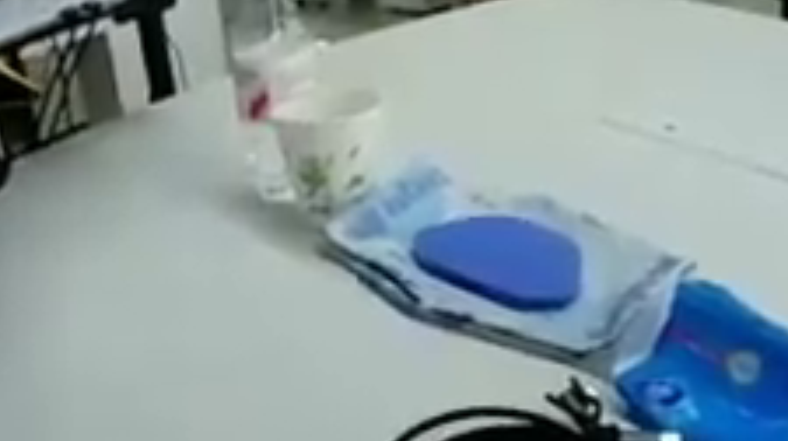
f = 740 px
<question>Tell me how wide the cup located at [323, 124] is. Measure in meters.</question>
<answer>0.065 meters</answer>
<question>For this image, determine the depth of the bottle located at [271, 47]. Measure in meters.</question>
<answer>0.472 meters</answer>
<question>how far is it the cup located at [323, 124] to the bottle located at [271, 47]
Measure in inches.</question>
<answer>3.2 inches</answer>
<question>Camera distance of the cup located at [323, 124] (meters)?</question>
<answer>0.448 meters</answer>
